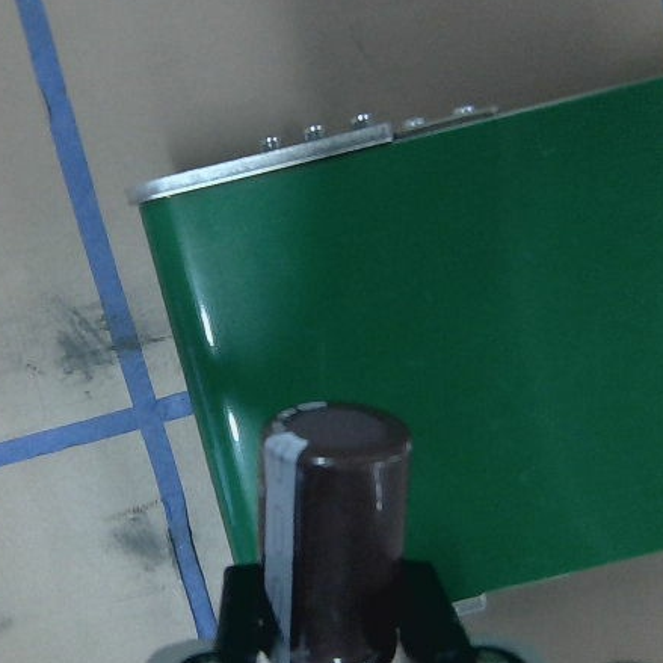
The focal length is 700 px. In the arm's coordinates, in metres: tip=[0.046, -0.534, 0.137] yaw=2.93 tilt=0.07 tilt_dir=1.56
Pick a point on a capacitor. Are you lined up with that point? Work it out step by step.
Capacitor: pixel (334, 474)
Spot straight below the gripper: (327, 608)
Gap right in the picture ≈ -0.001 m
Gap up in the picture ≈ 0.041 m
Picture right, in the arm's axes = (cos(yaw), sin(yaw)) = (cos(2.93), sin(2.93)) = (-0.978, 0.210)
Picture up, in the arm's axes = (-sin(yaw), cos(yaw)) = (-0.210, -0.978)
Move = gap right × picture right + gap up × picture up = -0.001 × (-0.978, 0.210) + 0.041 × (-0.210, -0.978) = (-0.008, -0.040) m
New position = tip + move = (0.046, -0.534) + (-0.008, -0.040) = (0.038, -0.574) m
Length of the move = √((-0.008)² + (-0.040)²) = 0.041 m
Lined up (within 0.02 m)? 0.041 ≥ 0.02, so no
